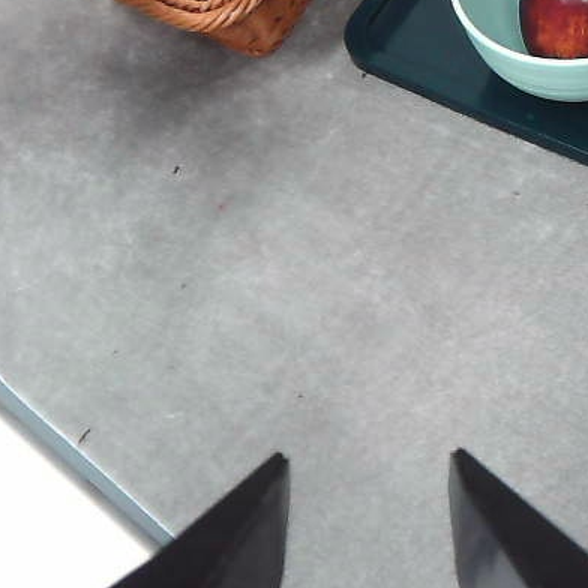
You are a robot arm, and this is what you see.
As viewed by the camera, the gripper fingers sit, relative to the glossy plum, on the left.
Looking at the ridged teal bowl at pixel <579, 77>, you'd find the gripper off to the left in this shot.
